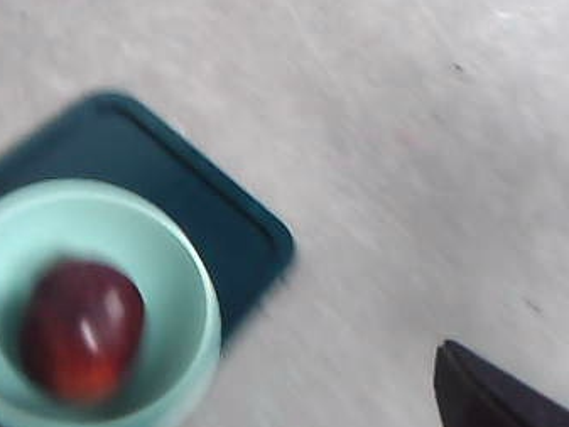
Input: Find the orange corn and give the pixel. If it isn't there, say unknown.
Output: unknown
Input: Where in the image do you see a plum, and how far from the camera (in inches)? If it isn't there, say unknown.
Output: (83, 328), 13.8 inches
